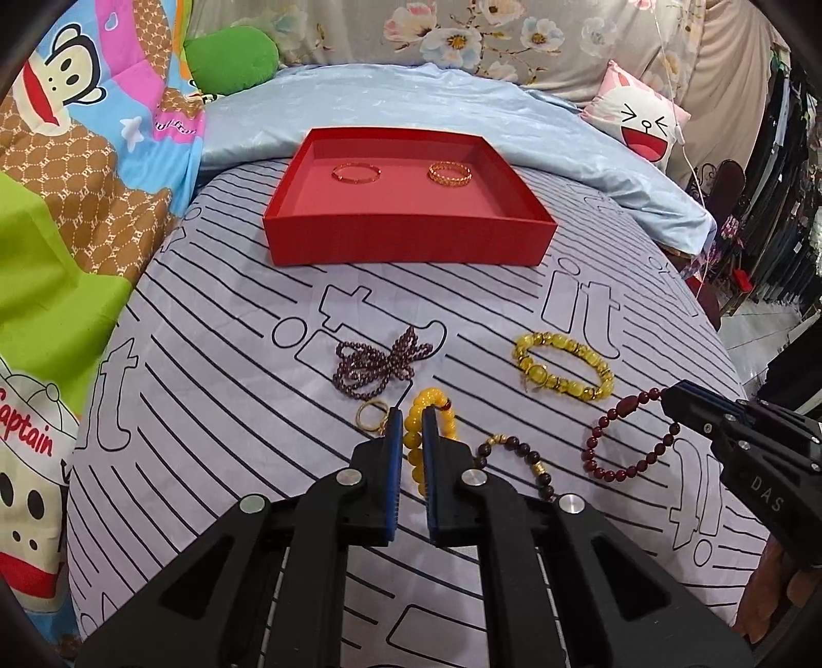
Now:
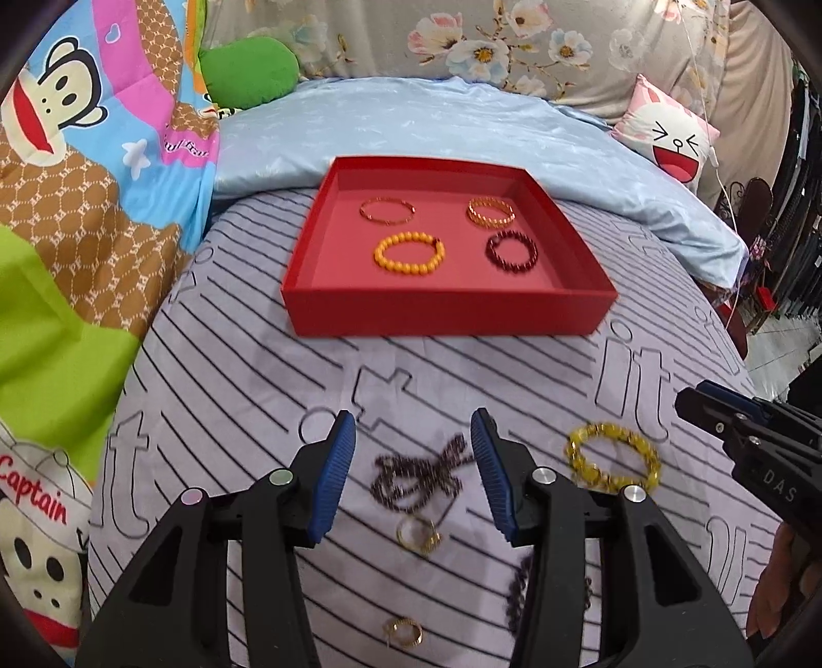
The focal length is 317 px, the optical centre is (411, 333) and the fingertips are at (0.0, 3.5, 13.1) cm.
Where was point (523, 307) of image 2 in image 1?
[470, 234]
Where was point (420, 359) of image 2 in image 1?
[379, 278]
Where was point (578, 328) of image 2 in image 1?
[524, 260]
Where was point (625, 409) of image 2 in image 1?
[573, 327]
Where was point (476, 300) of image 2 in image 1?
[425, 225]
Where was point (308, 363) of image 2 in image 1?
[283, 284]
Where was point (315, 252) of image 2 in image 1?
[292, 200]
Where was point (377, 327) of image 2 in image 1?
[343, 254]
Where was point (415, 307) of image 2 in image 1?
[374, 232]
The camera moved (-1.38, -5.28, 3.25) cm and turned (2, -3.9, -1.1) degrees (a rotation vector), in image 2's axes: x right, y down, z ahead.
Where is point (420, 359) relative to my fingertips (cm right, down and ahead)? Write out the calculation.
In image 1: (379, 278)
Lens distortion: small
Corrected for the turn = (379, 278) rotated by (-2, 3.9, 1.1) degrees = (402, 289)
Parallax in y = 289 - 359 = -70 px
Pixels from centre = 289 - 333 = -44 px
Depth = (focal length * move down - pixels from centre * move ahead) / parallax = (317 * (-5.28) - (-44) * 3.25) / (-70) = (-1673.76 - (-143)) / (-70) = -1530.76 / (-70) = 21.9 cm
Right of the camera = (x - centre x) * depth / focal length = (420 - 411) * 21.9 / 317 = 0.6 cm
Down from the camera = (y - centre y) * depth / focal length = (359 - 333) * 21.9 / 317 = 1.8 cm
Offset = (right, down, depth) - fingertips = (0.6, 1.8, 21.9) - (0.0, 3.5, 13.1) = (0.6, -1.7, 8.8) cm
Between the fingers? no
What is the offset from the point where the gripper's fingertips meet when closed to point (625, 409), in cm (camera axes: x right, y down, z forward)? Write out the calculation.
In image 1: (573, 327)
Lens distortion: too large to triangulate
Depth ~ 19.8 cm
Right of the camera ~ 16.5 cm
Down from the camera ~ 5.9 cm
Offset = (right, down, depth) - fingertips = (16.5, 5.9, 19.8) - (0.0, 3.5, 13.1) = (16.5, 2.4, 6.7) cm
Between the fingers? no
